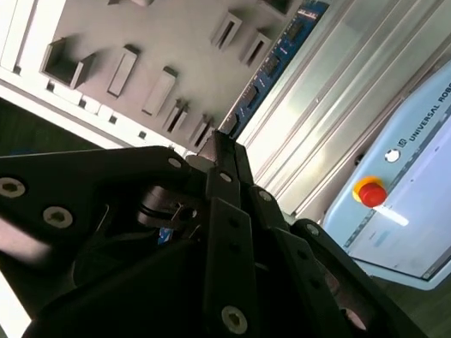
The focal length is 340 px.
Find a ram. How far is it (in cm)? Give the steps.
Pixel: (280, 56)
Opposite edges: (227, 134), (318, 1)
Apparent size = sqrt((318 - 227)^2 + (134 - 1)^2) = 161 px
Real size ≈ 7.9 cm
Depth = focal length * real size / apparent size = 340 * 7.9 / 161 = 16.7 cm
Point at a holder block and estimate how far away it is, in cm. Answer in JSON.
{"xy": [177, 29], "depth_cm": 35.7}
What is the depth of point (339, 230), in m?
0.445
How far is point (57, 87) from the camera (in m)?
0.397
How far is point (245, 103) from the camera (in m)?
0.170
